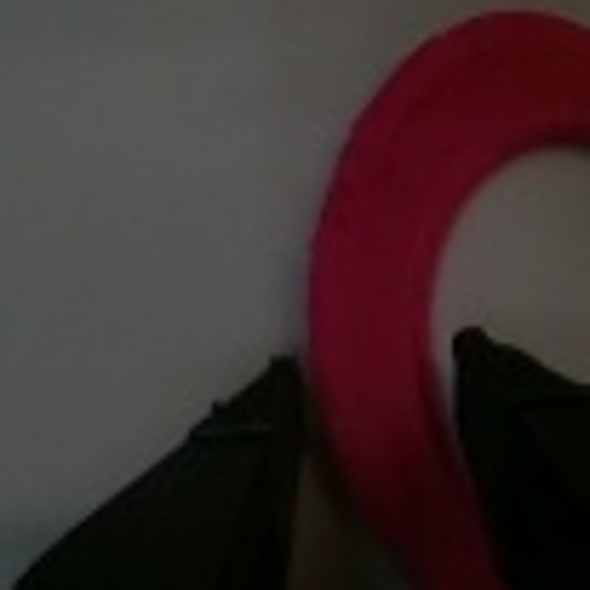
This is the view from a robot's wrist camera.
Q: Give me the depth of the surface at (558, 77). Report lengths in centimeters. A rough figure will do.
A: roughly 17cm
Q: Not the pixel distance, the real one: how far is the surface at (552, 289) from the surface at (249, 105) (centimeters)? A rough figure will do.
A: roughly 6cm
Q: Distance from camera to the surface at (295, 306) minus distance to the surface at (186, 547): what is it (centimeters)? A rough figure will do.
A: roughly 8cm
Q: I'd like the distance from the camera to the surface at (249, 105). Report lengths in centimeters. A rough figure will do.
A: roughly 18cm
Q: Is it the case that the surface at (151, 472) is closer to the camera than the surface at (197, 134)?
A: yes
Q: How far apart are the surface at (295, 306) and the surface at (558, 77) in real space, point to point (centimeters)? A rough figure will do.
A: roughly 6cm
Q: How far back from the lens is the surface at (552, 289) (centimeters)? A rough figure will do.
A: roughly 16cm
